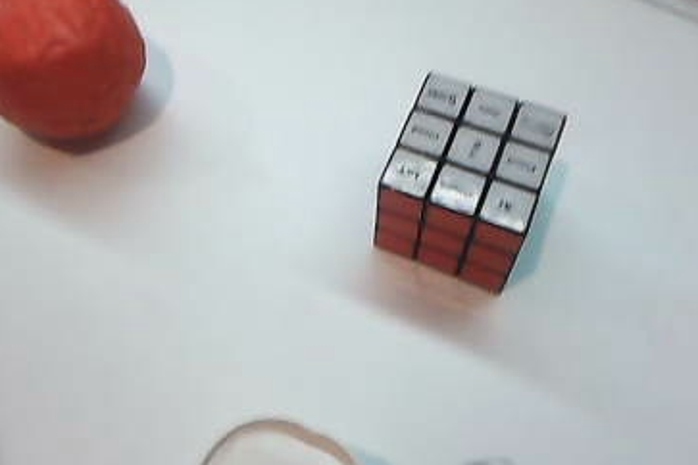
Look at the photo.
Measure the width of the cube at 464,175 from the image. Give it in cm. 5.7 cm.
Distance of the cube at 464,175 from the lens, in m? 0.328 m.
